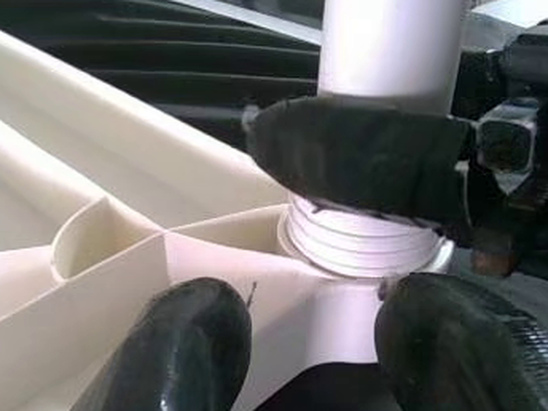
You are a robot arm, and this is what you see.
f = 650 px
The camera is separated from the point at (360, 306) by 191 millimeters.
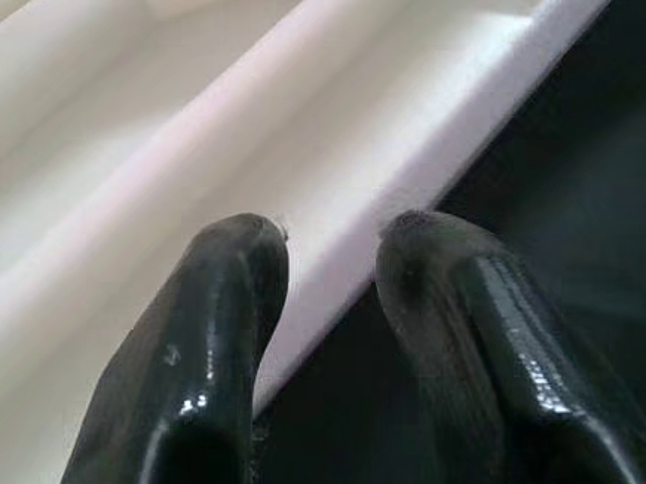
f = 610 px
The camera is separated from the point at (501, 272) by 70 millimeters.
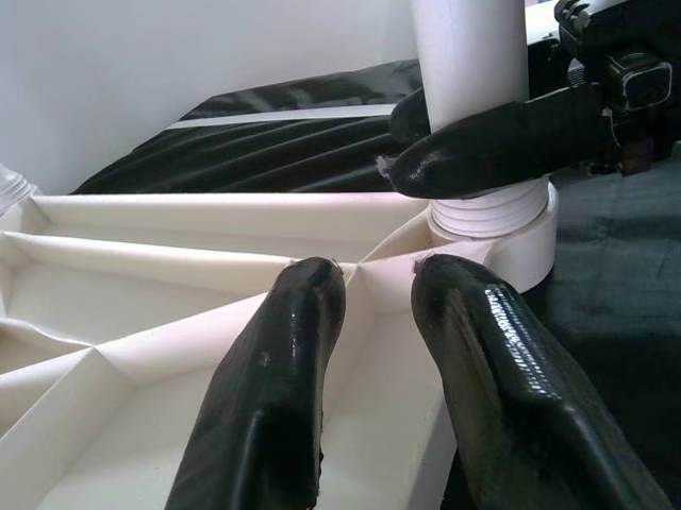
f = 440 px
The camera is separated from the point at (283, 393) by 59 millimeters.
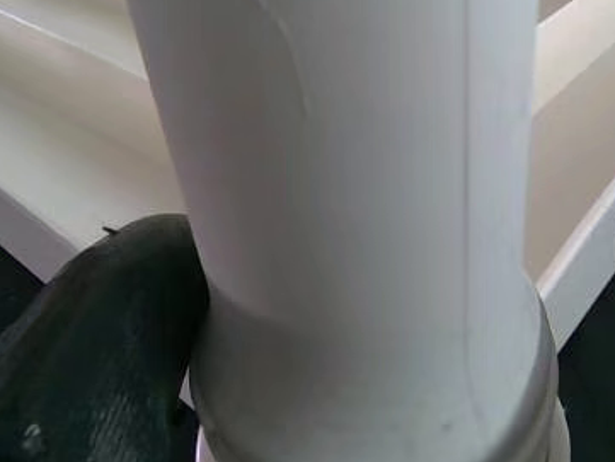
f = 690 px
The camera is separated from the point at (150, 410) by 74 millimeters.
